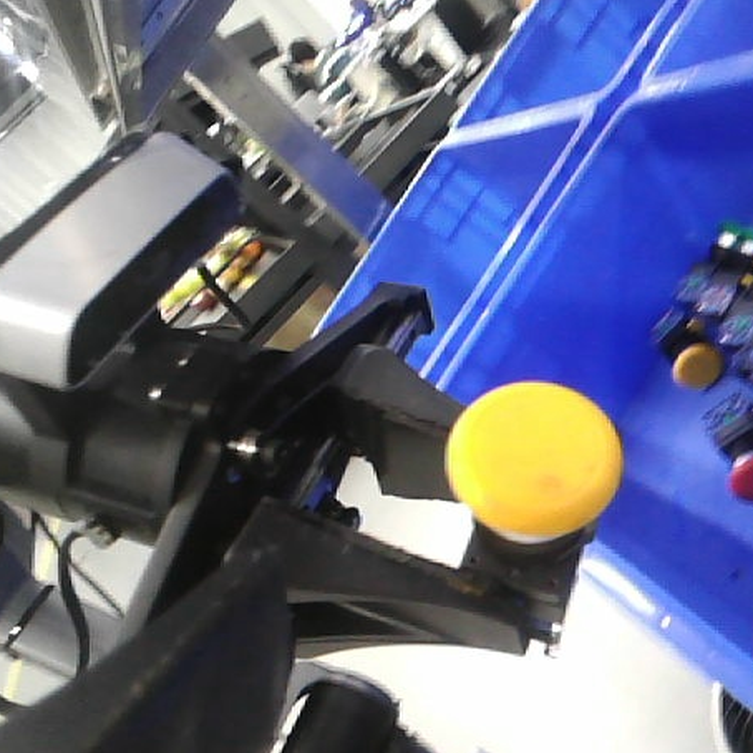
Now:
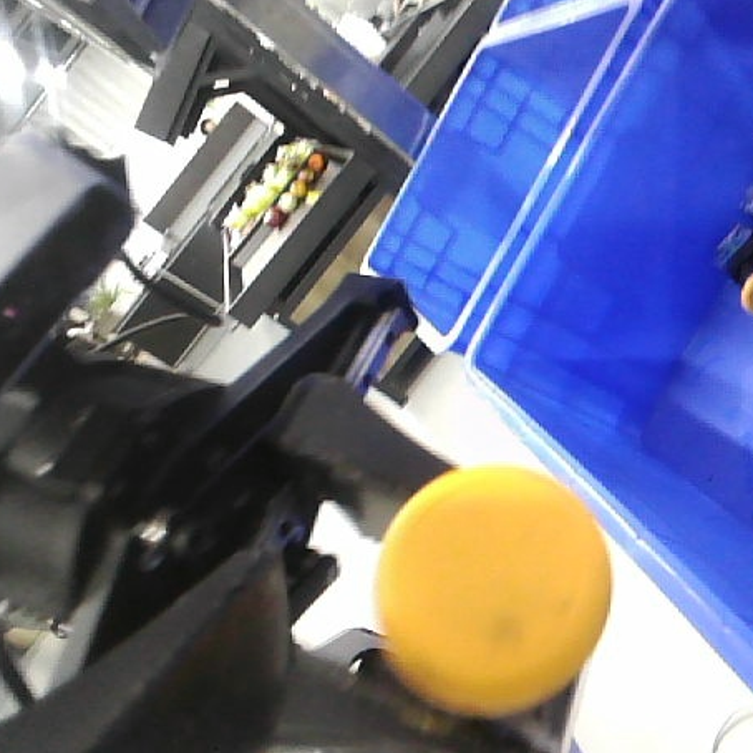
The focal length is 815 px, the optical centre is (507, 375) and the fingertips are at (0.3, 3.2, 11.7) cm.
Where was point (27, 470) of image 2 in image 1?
[134, 397]
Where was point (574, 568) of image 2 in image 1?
[598, 445]
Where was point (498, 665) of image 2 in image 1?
[544, 505]
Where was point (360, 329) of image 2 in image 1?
[389, 326]
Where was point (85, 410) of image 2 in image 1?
[183, 357]
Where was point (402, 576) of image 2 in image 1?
[473, 450]
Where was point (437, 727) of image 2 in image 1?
[475, 590]
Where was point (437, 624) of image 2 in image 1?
[500, 480]
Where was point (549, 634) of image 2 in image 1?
[581, 486]
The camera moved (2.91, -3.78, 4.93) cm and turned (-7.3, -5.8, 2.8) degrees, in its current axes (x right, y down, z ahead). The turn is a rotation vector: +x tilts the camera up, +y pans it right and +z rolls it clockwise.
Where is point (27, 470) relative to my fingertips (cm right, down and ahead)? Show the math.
Same point in image 1: (134, 397)
Lens distortion: small
Without the rotation = (134, 397) rotated by (7.3, 5.8, -2.8) degrees = (228, 310)
Shift in x = 228 − 27 = 201 px
Pixels from centre = 228 − 507 = -279 px
Depth = (focal length × move right − pixels from centre × move ahead) ÷ shift = (815 × 2.91 − (-279) × 4.93) ÷ 201 = (2371.65 − (-1375.47)) ÷ 201 = 3747.12 ÷ 201 = 18.6 cm
Right of the camera = (x − centre x) × depth ÷ focal length = (27 − 507) × 18.6 ÷ 815 = -11.0 cm
Down from the camera = (y − centre y) × depth ÷ focal length = (470 − 375) × 18.6 ÷ 815 = 2.2 cm
From the fingertips = (right, down, depth) − fingertips = (-11.0, 2.2, 18.6) − (0.3, 3.2, 11.7) = (-11.3, -1.0, 6.9) cm
Between the fingers? no
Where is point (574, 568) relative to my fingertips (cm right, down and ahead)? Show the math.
Same point in image 1: (598, 445)
Lens distortion: small
Without the rotation = (598, 445) rotated by (7.3, 5.8, -2.8) degrees = (683, 335)
Shift in y = 335 − 568 = -233 px
Pixels from centre = 335 − 375 = -40 px
Depth = (focal length × move down − pixels from centre × move ahead) ÷ shift = (815 × (-3.78) − (-40) × 4.93) ÷ (-233) = (-3080.7 − (-197.2)) ÷ (-233) = -2883.5 ÷ (-233) = 12.4 cm
Right of the camera = (x − centre x) × depth ÷ focal length = (574 − 507) × 12.4 ÷ 815 = 1.0 cm
Down from the camera = (y − centre y) × depth ÷ focal length = (568 − 375) × 12.4 ÷ 815 = 2.9 cm
From the fingertips = (right, down, depth) − fingertips = (1.0, 2.9, 12.4) − (0.3, 3.2, 11.7) = (0.7, -0.3, 0.7) cm
Between the fingers? maybe
